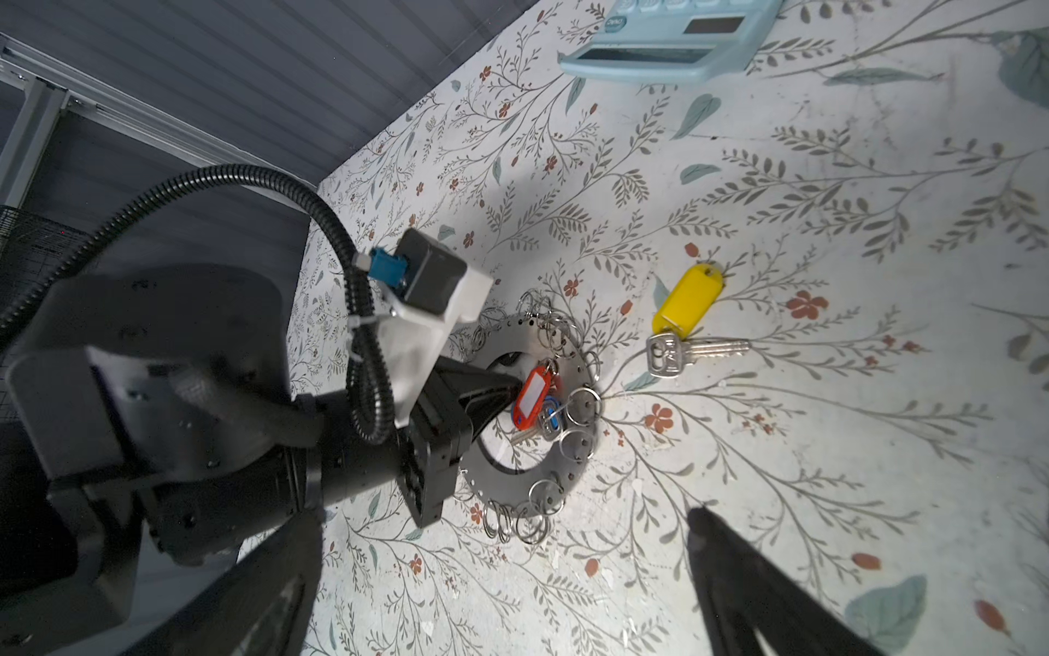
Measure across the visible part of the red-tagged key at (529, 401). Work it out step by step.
Real size ≈ 4.9 cm
Edge pixels: (518, 429), (544, 364)
Apparent size = √((544 − 518)² + (429 − 364)²) = 70 px
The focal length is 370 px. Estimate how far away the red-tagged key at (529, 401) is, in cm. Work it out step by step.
Distance = focal length × real size ÷ apparent size = 370 × 4.9 ÷ 70 = 25.9 cm
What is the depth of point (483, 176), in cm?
38.5
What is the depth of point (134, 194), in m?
0.623
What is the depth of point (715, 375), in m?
0.200
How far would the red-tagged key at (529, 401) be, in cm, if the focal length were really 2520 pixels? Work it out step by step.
Distance = focal length × real size ÷ apparent size = 2520 × 4.9 ÷ 70 = 176.4 cm
